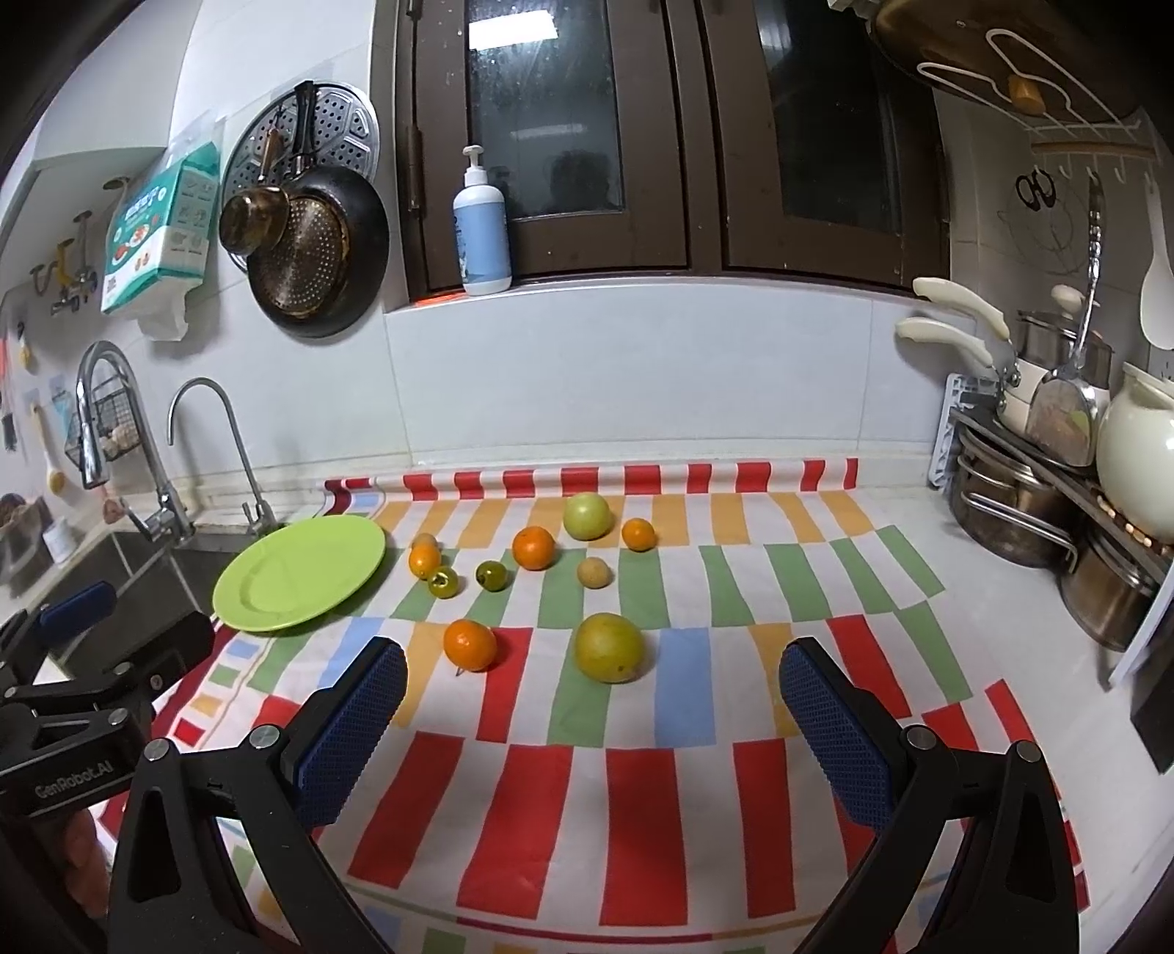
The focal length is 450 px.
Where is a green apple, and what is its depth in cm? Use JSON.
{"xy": [587, 516], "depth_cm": 45.2}
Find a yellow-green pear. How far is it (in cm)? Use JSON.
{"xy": [610, 647], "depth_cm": 28.4}
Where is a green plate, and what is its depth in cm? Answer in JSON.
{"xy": [293, 580], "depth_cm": 41.4}
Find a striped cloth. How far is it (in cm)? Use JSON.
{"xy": [558, 807], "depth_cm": 21.8}
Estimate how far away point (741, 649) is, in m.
0.32
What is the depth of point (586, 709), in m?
0.28
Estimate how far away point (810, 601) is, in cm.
35.4
